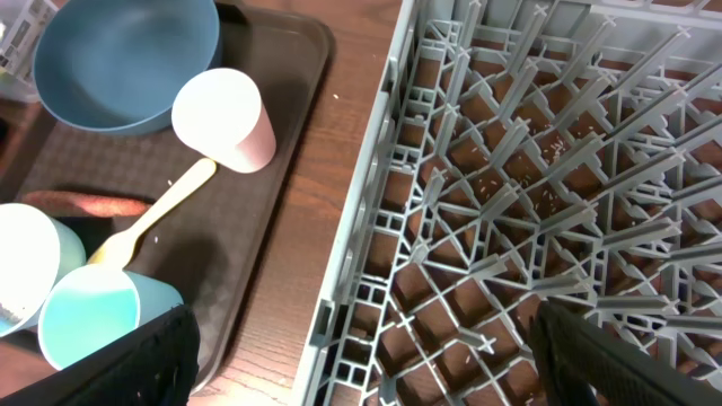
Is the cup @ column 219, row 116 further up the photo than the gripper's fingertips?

yes

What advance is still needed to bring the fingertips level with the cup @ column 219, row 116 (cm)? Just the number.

23.6

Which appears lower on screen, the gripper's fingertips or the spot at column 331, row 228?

the gripper's fingertips

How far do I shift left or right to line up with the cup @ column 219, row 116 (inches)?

left: 4.6

